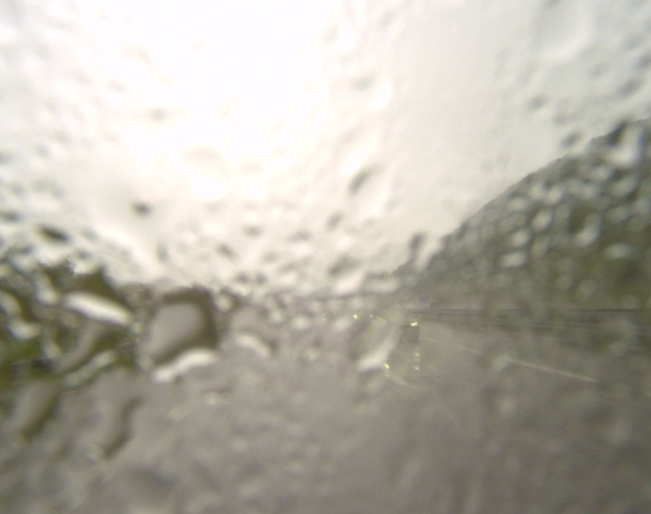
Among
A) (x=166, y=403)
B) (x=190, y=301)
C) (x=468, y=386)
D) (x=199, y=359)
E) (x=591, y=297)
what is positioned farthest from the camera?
(x=591, y=297)

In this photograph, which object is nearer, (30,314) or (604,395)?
(604,395)

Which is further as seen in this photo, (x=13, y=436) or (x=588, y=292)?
(x=588, y=292)

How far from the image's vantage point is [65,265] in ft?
107

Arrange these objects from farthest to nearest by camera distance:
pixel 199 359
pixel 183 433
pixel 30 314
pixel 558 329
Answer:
pixel 558 329, pixel 30 314, pixel 199 359, pixel 183 433

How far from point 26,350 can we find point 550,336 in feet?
69.0

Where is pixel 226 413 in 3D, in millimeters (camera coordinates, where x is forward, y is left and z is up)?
(8594, 1596, -2492)

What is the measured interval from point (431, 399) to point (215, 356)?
1227cm

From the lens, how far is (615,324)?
20788mm

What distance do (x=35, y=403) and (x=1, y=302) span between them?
13.2m

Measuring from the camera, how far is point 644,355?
1788 centimetres

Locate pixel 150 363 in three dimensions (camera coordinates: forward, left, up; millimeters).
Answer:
(19543, 6292, -3832)

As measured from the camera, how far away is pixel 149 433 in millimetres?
7676

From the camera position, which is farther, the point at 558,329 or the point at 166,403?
the point at 558,329

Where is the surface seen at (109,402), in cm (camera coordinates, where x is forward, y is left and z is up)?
(1053, 422, -285)

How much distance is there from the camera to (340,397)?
9829 millimetres

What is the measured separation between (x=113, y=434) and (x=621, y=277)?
77190mm

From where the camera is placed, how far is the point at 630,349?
18408mm

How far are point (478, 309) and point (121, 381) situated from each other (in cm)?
3387

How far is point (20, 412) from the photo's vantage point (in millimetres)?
9664

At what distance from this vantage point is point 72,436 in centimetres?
758

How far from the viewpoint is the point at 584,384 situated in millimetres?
11484

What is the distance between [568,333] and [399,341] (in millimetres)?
7311
